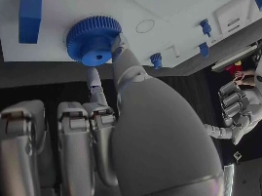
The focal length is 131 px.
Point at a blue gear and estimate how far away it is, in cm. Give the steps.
Position in the image: (95, 40)
Edges: (82, 62), (101, 16)
Size in pixels = sqrt((101 - 82)^2 + (62 - 16)^2) = 50 px
Actual size: about 4.3 cm
Depth = focal length * actual size / size in pixels = 131 * 4.3 / 50 = 11.3 cm
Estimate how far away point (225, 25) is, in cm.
17.9
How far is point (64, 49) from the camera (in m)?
0.135
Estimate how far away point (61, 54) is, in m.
0.142
